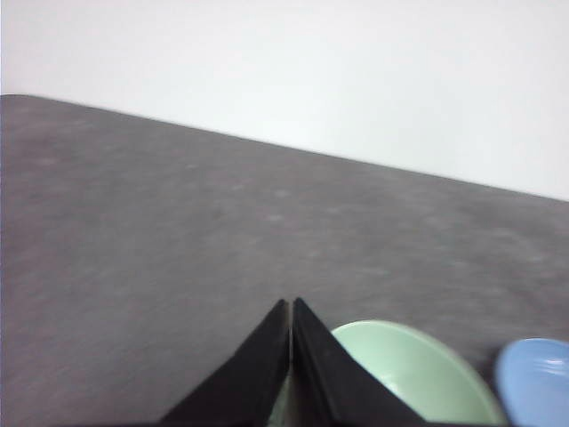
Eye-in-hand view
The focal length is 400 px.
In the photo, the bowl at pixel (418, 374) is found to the right of the gripper.
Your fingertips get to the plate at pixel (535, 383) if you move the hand twenty-three centimetres right, twenty-one centimetres down and twenty centimetres forward.
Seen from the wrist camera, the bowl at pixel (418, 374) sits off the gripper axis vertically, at sixteen centimetres down.
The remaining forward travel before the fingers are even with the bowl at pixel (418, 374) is fifteen centimetres.
